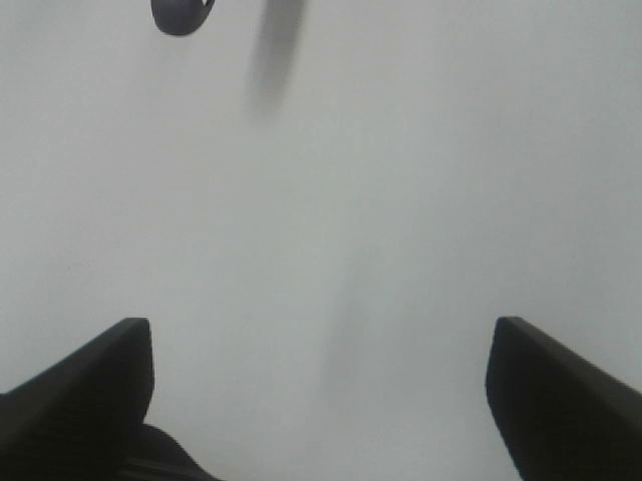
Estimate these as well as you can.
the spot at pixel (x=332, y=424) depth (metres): 0.339
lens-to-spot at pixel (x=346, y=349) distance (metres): 0.351
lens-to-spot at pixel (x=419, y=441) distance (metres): 0.340
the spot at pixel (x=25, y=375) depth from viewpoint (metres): 0.335
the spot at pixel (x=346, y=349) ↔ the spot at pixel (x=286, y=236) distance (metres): 0.091
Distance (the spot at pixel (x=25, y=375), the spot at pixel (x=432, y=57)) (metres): 0.377
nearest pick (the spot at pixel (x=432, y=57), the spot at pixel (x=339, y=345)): spot at pixel (x=339, y=345)
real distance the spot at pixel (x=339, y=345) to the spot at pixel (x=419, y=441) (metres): 0.082
